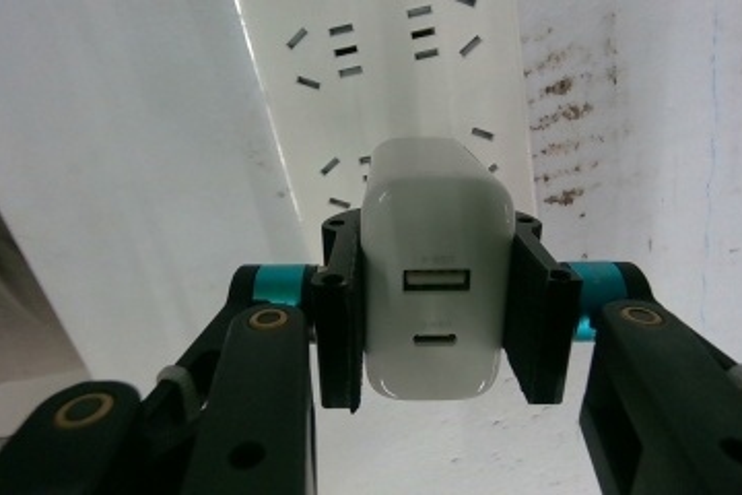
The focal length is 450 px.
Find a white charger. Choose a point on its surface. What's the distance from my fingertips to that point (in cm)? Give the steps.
Where the fingertips would meet: pixel (418, 273), depth ≈ 11.2 cm
White charger: pixel (435, 234), depth ≈ 8.9 cm
Ahead = object depth - fingertip depth = 8.9 - 11.2 = -2.3 cm
Right of the fingertips ≈ 0.2 cm
Down from the fingertips ≈ -0.9 cm
Straight-line distance = √(ahead² + right² + down²) = √((-2.3)² + 0.2² + (-0.9)²) = 2.5 cm
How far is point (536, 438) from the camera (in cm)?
24.1
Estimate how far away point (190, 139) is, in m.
0.18
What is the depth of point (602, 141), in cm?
18.3
